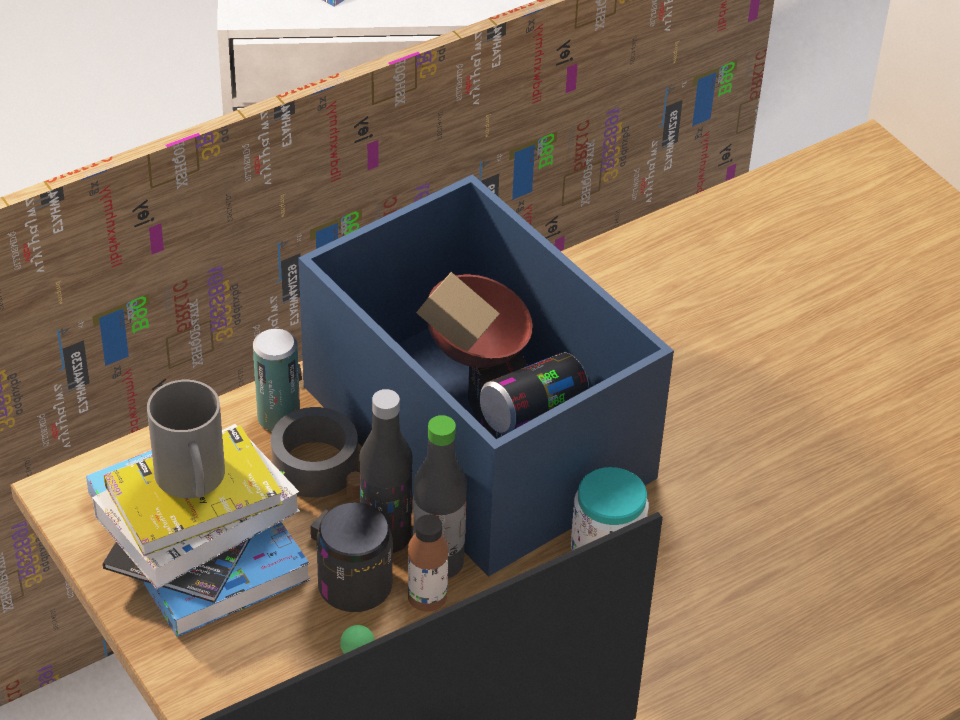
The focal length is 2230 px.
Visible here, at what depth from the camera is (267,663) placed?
2499 mm

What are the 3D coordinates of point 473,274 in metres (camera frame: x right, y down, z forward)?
(-0.008, -0.109, 2.851)

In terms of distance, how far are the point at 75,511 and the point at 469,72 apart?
0.852 metres

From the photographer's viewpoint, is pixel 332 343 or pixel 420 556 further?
pixel 332 343

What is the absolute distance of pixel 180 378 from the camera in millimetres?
3132

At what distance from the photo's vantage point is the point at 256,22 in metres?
3.446

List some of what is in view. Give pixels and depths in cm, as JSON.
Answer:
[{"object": "mug", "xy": [186, 438], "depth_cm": 246.9}, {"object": "bottle", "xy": [427, 565], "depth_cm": 249.9}]

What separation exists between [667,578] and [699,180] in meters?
1.077

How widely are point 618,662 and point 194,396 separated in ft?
2.027

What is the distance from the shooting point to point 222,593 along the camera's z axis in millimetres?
2528

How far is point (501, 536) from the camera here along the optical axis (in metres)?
2.560

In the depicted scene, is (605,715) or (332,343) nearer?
(605,715)

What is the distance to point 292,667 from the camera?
2496 mm

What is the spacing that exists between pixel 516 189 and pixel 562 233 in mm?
158

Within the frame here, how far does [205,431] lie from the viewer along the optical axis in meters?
2.475

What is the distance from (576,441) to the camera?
2539 millimetres

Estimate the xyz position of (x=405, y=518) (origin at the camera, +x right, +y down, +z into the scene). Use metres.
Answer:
(-0.086, 0.184, 2.587)

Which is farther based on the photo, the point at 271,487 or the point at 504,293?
the point at 504,293
